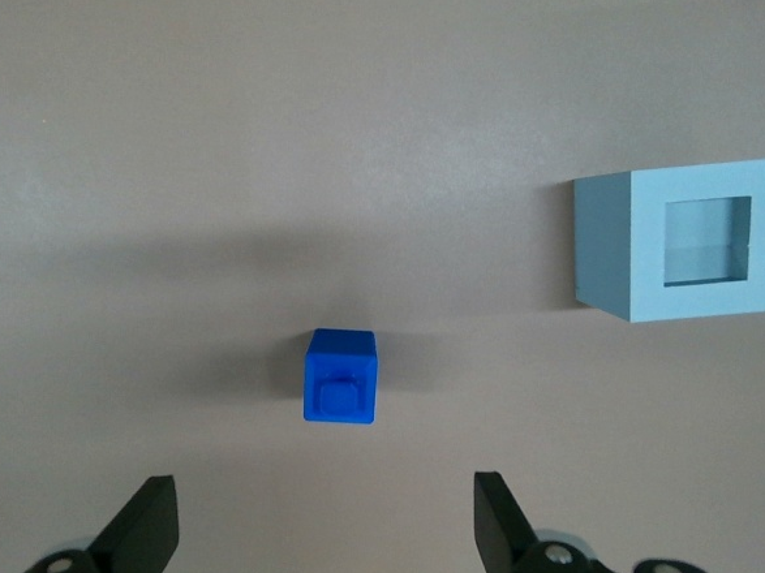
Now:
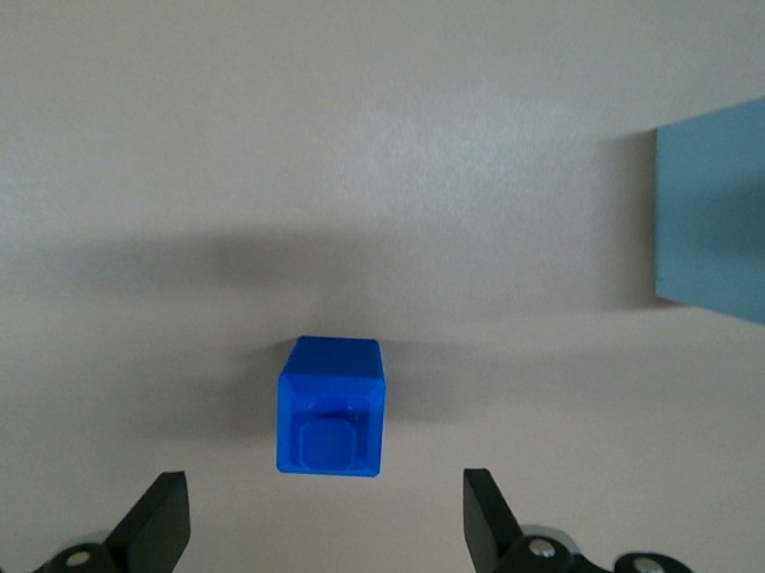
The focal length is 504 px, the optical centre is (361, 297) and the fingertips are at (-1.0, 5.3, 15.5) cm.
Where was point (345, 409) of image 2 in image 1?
[350, 376]
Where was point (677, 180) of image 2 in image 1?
[588, 218]
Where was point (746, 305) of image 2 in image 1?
[621, 307]
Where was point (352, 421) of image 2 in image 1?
[355, 384]
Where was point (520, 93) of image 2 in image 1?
[476, 154]
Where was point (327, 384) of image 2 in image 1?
[339, 360]
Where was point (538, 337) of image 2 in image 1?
[491, 330]
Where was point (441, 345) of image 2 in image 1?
[419, 336]
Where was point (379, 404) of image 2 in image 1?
[373, 373]
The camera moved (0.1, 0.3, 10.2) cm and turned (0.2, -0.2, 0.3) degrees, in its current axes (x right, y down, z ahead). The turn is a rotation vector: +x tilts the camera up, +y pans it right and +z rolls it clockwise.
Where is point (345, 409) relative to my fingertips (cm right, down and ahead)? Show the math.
In image 1: (350, 376)
Lens distortion: small
Without the rotation = (350, 376) rotated by (-0.2, 0.2, -0.3) degrees = (352, 378)
Disparity in y = 378 − 409 = -31 px
Pixels from centre = 378 − 297 = 81 px
Depth = (focal length × move down − pixels from centre × move ahead) / disparity = (504 × 0.3 − 81 × 10.2) / (-31) = (151.2 − 826.2) / (-31) = -675 / (-31) = 21.8 cm
Right of the camera = (x − centre x) × depth / focal length = (345 − 361) × 21.8 / 504 = -0.7 cm
Down from the camera = (y − centre y) × depth / focal length = (409 − 297) × 21.8 / 504 = 4.8 cm
From the fingertips = (right, down, depth) − fingertips = (-0.7, 4.8, 21.8) − (-1.0, 5.3, 15.5) = (0.3, -0.5, 6.3) cm
Between the fingers? no
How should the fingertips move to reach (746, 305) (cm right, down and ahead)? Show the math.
In image 1: (621, 307)
Lens distortion: small
Without the rotation = (621, 307) rotated by (-0.2, 0.2, -0.3) degrees = (623, 307)
Disparity in x = 623 − 746 = -123 px
Pixels from centre = 623 − 361 = 262 px
Depth = (focal length × move right − pixels from centre × move ahead) / disparity = (504 × 0.1 − 262 × 10.2) / (-123) = (50.4 − 2672.4) / (-123) = -2622 / (-123) = 21.3 cm
Right of the camera ≈ 16.5 cm
Down from the camera ≈ 0.3 cm
From the fingertips = (right, down, depth) − fingertips = (16.5, 0.3, 21.3) − (-1.0, 5.3, 15.5) = (17.5, -5.0, 5.8) cm
Between the fingers? no
